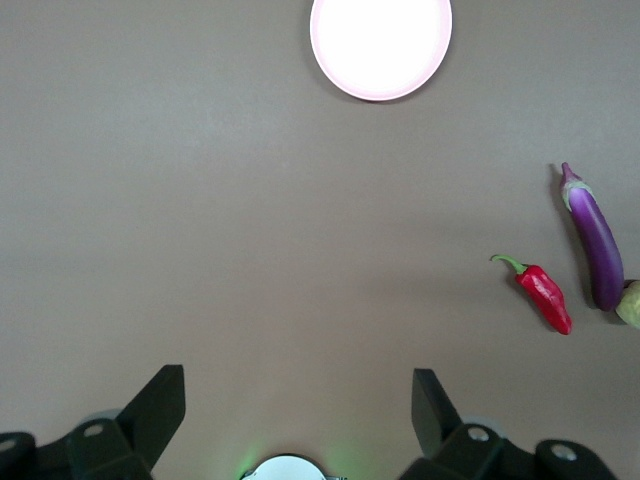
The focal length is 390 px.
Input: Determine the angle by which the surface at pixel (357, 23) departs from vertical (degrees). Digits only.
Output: 88
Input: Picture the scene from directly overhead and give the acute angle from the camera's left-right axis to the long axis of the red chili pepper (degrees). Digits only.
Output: 46
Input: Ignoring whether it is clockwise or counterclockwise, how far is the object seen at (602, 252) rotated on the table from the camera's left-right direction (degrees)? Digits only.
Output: 66
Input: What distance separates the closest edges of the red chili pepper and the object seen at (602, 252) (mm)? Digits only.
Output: 47
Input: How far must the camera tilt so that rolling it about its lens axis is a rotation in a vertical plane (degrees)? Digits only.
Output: 78
